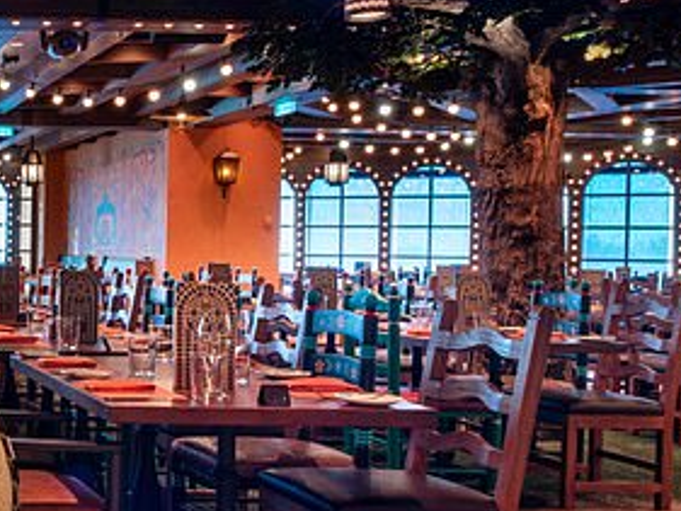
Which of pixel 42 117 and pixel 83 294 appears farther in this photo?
pixel 42 117

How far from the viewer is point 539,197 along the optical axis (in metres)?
8.74

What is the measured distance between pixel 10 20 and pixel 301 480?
6.13 m

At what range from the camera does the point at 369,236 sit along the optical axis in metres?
24.2

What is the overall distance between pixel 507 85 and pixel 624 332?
1665 millimetres

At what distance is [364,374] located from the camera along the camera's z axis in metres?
4.66

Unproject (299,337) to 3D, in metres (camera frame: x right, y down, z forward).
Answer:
(-0.14, 0.28, 5.05)

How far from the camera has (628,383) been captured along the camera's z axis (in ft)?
33.0

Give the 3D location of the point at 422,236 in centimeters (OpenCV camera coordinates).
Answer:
(132, -32, 2405)

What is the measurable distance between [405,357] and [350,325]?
671 centimetres

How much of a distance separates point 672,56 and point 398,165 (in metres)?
15.9

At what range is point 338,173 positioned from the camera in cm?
2035

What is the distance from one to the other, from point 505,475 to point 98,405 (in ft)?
3.26

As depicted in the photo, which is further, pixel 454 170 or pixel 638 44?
pixel 454 170

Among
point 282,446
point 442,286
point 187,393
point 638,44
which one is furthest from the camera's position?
point 442,286

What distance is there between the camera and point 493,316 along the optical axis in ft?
27.6

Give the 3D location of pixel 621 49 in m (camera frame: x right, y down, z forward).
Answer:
(1.53, -1.13, 8.20)

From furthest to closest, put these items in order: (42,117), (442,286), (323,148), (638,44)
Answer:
(323,148) → (42,117) → (442,286) → (638,44)

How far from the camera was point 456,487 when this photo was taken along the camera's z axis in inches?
147

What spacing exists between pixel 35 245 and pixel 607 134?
10.2m

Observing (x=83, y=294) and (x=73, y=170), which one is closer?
(x=83, y=294)

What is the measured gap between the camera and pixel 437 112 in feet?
55.8

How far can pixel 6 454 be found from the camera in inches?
78.7
